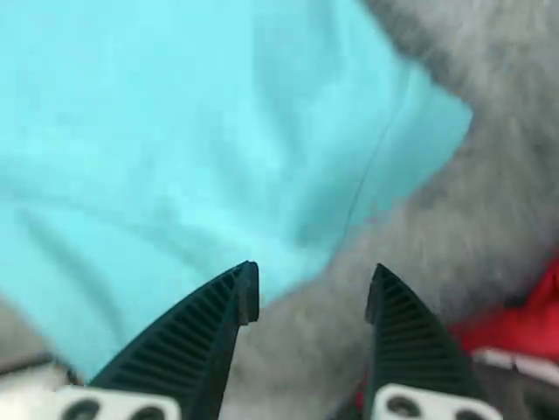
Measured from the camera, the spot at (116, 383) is 0.080 m away.
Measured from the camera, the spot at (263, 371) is 0.218 m away.
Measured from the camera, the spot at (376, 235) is 0.168 m away.
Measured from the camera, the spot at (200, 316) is 0.102 m away.
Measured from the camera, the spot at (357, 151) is 0.149 m away.
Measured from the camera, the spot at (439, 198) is 0.156 m away.
